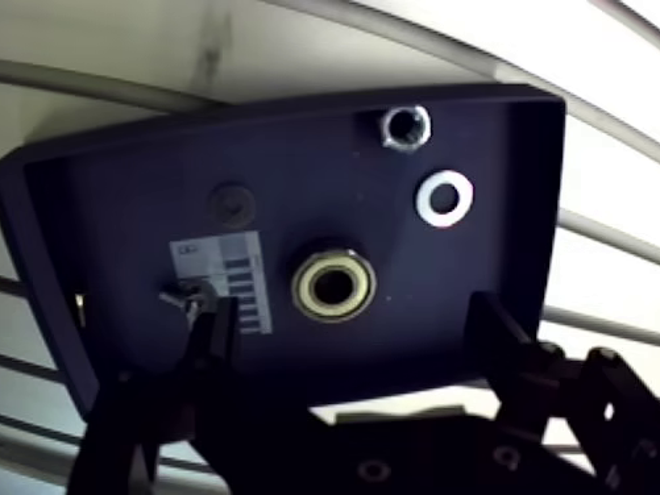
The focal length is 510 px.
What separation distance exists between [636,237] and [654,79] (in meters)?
0.083

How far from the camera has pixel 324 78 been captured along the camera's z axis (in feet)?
0.589

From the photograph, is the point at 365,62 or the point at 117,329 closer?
the point at 365,62

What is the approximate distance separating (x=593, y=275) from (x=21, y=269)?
0.264 meters

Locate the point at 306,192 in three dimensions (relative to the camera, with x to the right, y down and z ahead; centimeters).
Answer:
(-0.9, -2.1, 19.2)

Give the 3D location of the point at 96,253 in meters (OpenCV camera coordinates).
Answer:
(-0.094, 0.002, 0.190)

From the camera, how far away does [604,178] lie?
21.4cm

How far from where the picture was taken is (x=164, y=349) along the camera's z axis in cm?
21.6

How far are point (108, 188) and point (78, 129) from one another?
1.05 inches

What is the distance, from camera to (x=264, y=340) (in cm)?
22.1

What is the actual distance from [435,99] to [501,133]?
0.045 metres

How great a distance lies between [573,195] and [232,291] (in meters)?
0.161

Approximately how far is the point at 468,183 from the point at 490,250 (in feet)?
0.119

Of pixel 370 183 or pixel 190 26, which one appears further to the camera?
pixel 370 183

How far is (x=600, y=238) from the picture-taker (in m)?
0.236

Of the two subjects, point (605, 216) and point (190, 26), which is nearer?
point (190, 26)

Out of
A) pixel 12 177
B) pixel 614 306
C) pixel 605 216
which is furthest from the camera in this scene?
pixel 614 306

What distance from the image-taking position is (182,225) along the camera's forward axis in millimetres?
191

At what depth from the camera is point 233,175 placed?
0.186 metres

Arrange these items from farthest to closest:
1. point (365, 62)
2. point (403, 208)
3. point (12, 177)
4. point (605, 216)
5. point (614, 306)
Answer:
point (614, 306) → point (605, 216) → point (403, 208) → point (365, 62) → point (12, 177)

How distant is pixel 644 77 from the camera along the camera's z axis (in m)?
0.194

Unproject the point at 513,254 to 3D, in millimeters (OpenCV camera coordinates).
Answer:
(81, 3, 212)

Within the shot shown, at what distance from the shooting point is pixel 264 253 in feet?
0.660
